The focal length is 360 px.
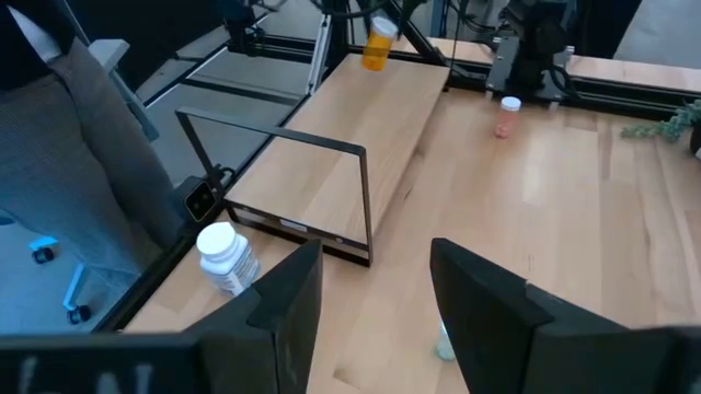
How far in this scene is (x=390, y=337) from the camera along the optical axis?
0.366 metres

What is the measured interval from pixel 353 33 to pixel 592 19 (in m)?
1.958

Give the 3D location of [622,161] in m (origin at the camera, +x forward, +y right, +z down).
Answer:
(0.511, 0.399, -0.048)

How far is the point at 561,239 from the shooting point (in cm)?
43.1

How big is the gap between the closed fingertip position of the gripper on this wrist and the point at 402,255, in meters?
0.331

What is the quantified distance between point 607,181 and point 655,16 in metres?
3.187

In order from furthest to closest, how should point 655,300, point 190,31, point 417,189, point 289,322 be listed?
1. point 190,31
2. point 417,189
3. point 655,300
4. point 289,322

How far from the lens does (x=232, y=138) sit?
1.996m

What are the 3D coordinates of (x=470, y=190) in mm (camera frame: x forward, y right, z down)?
(493, 169, -5)

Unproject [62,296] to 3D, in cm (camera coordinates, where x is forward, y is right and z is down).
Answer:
(139.2, -113.8, 40.4)

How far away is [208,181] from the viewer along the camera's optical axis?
1.550 ft

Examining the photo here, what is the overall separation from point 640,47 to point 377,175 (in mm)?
2874

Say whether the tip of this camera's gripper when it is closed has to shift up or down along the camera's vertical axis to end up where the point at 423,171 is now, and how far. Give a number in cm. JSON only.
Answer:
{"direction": "up", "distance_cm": 5.3}

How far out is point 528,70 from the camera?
1.955ft

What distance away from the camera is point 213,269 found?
0.364m

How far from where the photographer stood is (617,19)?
6.343ft

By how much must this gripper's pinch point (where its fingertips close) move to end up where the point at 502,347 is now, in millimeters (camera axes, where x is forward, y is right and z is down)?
(-40, 20, 12)

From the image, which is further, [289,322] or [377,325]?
[377,325]

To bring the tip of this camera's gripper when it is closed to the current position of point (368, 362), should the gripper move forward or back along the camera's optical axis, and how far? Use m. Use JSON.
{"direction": "forward", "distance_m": 0.240}

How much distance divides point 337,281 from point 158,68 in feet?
9.542

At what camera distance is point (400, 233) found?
454 mm

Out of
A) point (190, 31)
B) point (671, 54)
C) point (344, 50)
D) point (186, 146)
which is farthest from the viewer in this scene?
point (190, 31)

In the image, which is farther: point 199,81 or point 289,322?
point 199,81

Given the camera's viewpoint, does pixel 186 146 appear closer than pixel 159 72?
Yes

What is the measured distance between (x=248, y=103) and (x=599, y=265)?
2.167 meters

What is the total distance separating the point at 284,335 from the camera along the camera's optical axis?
0.062 m
